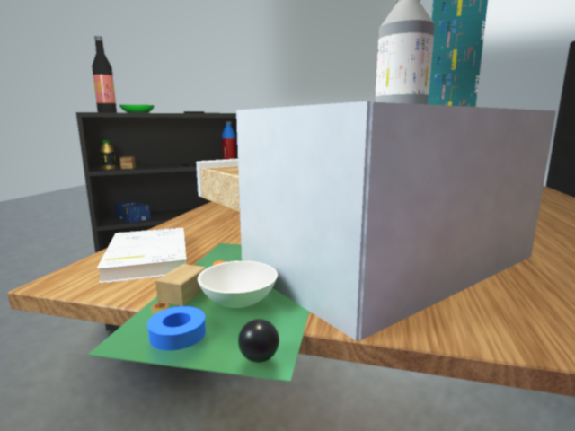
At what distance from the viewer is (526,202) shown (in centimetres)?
61.3

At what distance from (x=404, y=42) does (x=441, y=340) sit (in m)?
0.351

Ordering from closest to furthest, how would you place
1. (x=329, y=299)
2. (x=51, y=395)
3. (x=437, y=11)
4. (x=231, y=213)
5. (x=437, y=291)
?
(x=329, y=299) → (x=437, y=291) → (x=437, y=11) → (x=231, y=213) → (x=51, y=395)

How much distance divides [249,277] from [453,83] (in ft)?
1.372

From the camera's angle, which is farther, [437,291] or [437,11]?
[437,11]

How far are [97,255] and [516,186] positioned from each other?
0.739 m

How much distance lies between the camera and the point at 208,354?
1.279ft

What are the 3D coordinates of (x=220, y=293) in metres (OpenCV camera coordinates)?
(-0.083, 0.096, 0.453)

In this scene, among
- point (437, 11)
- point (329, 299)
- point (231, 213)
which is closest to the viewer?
point (329, 299)

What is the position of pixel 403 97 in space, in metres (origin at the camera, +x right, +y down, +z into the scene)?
(0.143, -0.146, 0.450)

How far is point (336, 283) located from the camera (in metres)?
0.427

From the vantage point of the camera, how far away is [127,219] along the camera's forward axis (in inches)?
66.14

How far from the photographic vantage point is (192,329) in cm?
40.2

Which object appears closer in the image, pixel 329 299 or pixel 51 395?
pixel 329 299

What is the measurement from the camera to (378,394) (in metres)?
1.303

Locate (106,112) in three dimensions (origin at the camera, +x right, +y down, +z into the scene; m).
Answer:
(-0.753, -0.428, 1.519)

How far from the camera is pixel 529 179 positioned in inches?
23.66

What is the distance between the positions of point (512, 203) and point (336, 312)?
36.0 centimetres

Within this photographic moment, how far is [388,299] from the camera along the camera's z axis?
1.412 ft

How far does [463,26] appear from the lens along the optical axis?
52.1cm

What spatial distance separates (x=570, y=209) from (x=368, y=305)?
964mm

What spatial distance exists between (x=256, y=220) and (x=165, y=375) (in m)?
1.126
